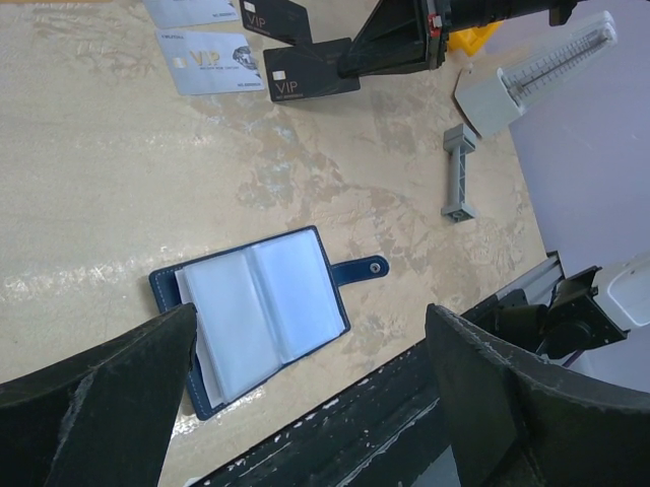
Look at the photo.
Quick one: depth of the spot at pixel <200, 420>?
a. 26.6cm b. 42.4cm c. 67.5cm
a
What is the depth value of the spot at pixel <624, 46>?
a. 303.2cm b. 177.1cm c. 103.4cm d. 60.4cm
d
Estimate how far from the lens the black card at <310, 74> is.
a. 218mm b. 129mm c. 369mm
c
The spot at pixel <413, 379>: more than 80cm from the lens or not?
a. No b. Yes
a
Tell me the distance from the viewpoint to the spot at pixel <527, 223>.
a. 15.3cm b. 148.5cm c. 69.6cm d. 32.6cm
c
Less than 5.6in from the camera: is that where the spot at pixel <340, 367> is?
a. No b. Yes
a
